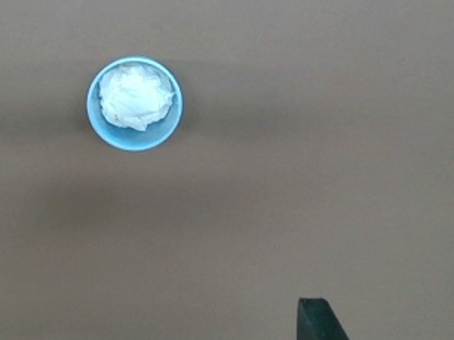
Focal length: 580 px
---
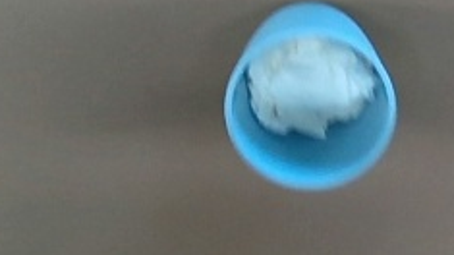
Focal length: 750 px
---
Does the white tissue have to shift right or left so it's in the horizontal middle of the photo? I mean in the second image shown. left
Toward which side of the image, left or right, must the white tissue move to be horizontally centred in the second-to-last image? right
